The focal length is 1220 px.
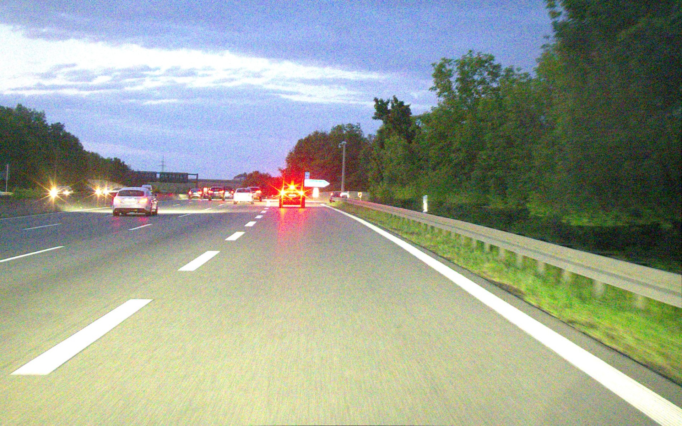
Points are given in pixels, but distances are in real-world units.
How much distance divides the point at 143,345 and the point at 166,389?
256 cm

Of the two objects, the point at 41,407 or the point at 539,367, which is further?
the point at 539,367

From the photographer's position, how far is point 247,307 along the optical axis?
50.2 feet

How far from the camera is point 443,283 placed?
18848 millimetres

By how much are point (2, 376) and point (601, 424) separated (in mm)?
4749

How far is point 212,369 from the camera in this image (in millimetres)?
10073

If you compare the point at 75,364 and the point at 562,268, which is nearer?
the point at 75,364

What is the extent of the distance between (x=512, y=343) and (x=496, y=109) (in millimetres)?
49890

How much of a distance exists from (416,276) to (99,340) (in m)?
9.33

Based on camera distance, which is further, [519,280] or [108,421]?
[519,280]

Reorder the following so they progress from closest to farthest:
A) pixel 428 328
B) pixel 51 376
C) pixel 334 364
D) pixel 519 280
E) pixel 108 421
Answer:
pixel 108 421 < pixel 51 376 < pixel 334 364 < pixel 428 328 < pixel 519 280

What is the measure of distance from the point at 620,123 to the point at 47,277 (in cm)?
1161

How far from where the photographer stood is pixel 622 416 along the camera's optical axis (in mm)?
8178

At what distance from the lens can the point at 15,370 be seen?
10000mm

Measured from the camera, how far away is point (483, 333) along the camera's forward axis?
12.7 metres

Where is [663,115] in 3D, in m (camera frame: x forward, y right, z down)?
(24.62, 6.57, -1.88)

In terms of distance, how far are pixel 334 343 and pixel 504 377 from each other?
254 centimetres

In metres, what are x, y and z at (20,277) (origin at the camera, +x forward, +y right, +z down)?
(19.81, -5.18, 1.12)

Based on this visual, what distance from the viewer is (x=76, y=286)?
59.2ft

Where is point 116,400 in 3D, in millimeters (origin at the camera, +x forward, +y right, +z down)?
(8722, -1595, 1371)

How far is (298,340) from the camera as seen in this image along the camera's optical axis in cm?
1207

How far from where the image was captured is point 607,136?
2466 centimetres

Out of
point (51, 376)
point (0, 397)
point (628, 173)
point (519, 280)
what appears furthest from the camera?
point (628, 173)
